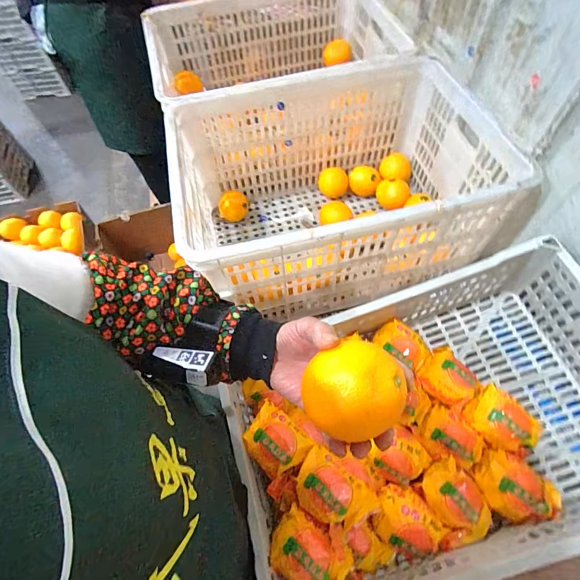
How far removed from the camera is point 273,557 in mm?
437

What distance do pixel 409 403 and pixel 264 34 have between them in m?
1.107

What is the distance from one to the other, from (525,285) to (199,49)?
3.539ft

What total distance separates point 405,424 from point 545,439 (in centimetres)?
23.4

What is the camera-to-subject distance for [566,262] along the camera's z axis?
1.670ft

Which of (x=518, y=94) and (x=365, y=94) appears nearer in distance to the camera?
(x=518, y=94)

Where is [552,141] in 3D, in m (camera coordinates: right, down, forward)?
(0.413, -0.234, 0.521)

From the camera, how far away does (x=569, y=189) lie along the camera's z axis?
20.80 inches

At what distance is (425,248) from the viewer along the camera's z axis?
64.3 centimetres

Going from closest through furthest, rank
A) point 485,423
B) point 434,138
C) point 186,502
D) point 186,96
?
point 186,502 < point 485,423 < point 186,96 < point 434,138

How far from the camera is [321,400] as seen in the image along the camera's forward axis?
0.251 metres

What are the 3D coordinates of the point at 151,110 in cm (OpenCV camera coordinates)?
(-52.8, -68.3, 126.6)

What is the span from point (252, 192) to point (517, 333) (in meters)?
0.735

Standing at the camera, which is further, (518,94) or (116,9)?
(116,9)

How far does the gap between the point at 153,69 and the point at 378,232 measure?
90.1cm

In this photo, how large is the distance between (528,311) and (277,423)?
0.517m

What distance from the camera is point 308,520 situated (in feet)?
1.485

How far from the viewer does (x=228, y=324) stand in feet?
1.120

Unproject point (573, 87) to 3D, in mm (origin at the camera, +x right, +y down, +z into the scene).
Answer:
(400, -286, 467)

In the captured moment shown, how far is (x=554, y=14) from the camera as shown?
18.64 inches

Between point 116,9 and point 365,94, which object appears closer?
point 365,94

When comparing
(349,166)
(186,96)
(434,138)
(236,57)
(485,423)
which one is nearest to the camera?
(485,423)

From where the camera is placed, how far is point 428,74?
73.1 cm
